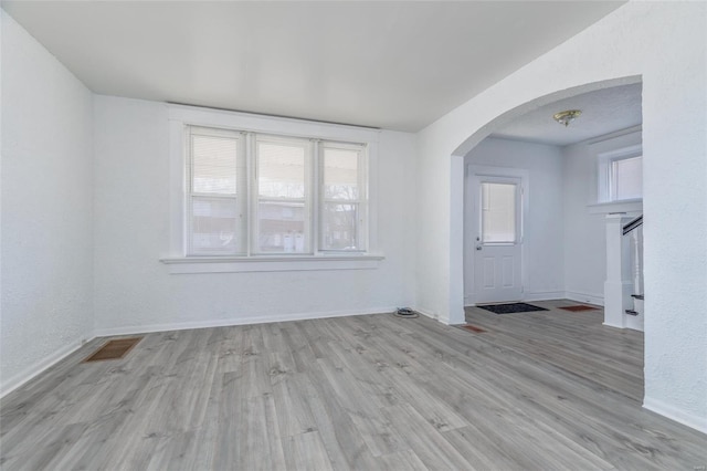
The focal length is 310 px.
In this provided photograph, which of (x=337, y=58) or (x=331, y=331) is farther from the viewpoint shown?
(x=331, y=331)

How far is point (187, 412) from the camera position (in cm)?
189

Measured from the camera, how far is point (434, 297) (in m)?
4.18

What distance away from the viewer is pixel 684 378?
1.79 metres

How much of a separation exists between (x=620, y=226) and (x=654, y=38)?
105 inches

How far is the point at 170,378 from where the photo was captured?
2361 millimetres

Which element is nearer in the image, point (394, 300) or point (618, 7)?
point (618, 7)

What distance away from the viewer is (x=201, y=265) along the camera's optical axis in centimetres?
371

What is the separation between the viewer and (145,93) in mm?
3354

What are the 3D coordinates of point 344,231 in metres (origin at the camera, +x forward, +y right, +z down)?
(4.42, -0.14, -0.06)

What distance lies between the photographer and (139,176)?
3.51m

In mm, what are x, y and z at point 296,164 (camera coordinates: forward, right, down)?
(4184, -777, -973)

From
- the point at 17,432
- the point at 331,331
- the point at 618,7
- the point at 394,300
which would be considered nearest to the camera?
the point at 17,432

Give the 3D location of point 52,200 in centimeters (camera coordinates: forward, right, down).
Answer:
(265, -260, -30)

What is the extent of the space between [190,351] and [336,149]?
3054 mm

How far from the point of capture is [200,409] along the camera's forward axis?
1.93m

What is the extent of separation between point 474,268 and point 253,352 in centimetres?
371

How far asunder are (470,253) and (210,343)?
13.1ft

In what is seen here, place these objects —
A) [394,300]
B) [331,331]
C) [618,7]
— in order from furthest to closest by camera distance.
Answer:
[394,300], [331,331], [618,7]

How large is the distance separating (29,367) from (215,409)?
1690mm

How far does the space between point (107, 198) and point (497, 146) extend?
5607mm

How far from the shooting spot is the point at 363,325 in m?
3.82
